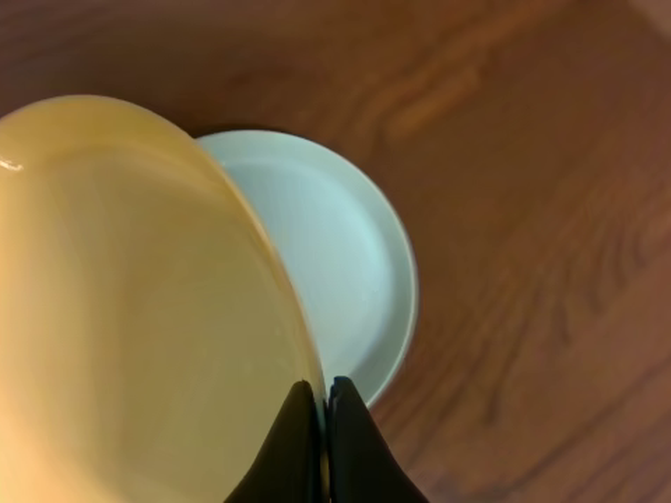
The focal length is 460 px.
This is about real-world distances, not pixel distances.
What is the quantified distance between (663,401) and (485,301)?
130 millimetres

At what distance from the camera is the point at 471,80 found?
1.166 feet

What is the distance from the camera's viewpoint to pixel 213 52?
12.77 inches

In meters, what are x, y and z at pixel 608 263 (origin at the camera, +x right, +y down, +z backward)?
(0.191, 0.008, -0.326)

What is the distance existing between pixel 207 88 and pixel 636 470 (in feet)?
1.217

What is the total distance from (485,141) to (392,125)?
2.80 inches

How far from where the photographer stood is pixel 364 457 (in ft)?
0.206

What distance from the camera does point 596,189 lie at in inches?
13.53

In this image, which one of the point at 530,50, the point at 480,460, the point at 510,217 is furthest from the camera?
the point at 530,50

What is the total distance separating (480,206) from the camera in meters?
0.322

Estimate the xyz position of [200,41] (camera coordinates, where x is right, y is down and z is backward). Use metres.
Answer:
(-0.099, -0.154, -0.326)

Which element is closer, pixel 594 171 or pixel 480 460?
pixel 480 460

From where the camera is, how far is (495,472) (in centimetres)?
27.0

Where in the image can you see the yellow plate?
(78, 308)

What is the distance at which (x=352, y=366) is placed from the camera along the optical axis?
0.266m

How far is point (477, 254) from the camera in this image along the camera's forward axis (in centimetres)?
31.1

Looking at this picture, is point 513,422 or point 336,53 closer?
point 513,422

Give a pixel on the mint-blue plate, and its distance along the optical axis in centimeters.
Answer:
[343, 252], 28.6 centimeters

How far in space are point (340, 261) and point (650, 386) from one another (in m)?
0.218
